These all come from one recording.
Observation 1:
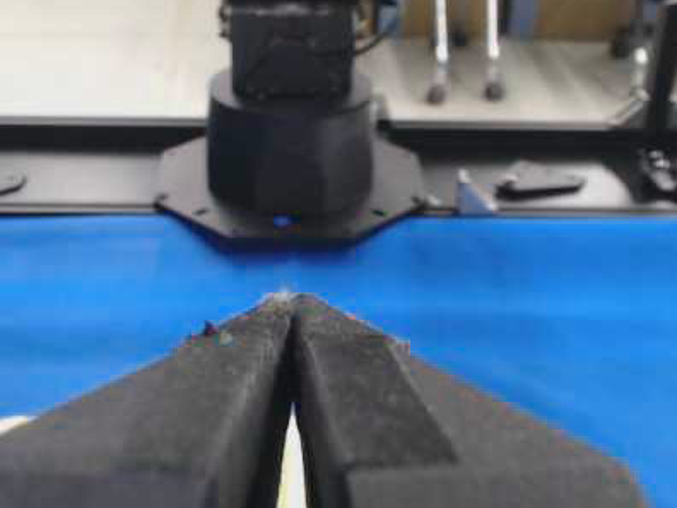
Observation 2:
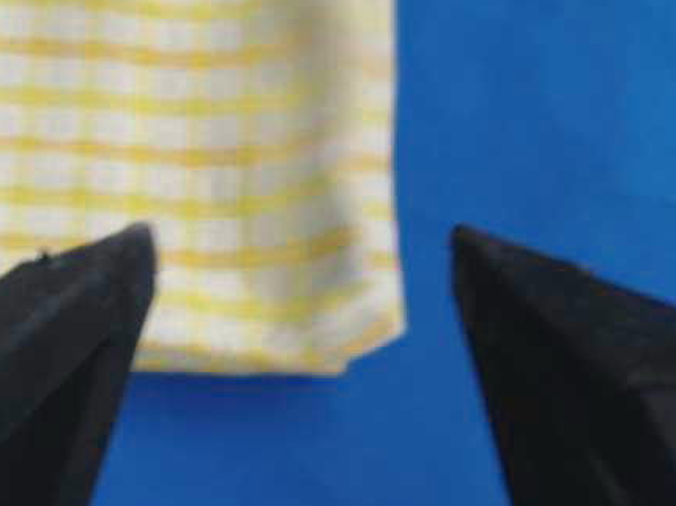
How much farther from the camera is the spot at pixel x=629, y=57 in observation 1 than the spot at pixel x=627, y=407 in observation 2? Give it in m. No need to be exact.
3.16 meters
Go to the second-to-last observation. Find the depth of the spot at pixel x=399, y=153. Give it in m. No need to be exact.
0.77 meters
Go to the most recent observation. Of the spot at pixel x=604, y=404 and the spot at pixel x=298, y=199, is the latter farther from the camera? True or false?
true
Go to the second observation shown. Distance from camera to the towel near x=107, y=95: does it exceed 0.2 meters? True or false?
true
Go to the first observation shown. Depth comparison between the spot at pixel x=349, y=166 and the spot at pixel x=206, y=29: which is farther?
the spot at pixel x=206, y=29
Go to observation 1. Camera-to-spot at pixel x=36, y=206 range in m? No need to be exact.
0.71 meters
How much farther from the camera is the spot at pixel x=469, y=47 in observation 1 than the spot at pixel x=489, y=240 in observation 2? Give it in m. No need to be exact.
3.13 meters
